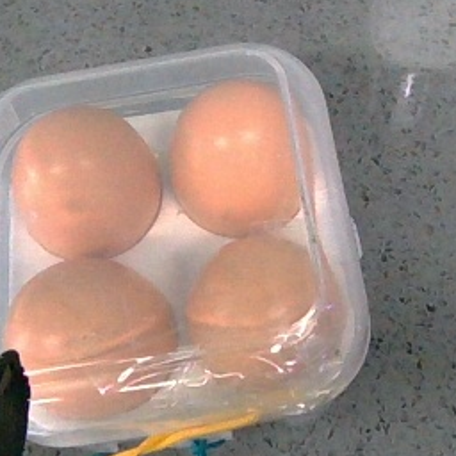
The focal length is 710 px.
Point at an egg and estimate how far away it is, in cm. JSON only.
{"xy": [84, 171], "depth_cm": 18.7}
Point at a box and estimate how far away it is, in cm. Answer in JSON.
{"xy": [175, 389], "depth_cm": 17.6}
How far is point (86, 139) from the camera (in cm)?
18.9
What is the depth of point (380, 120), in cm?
26.1
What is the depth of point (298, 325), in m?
0.170
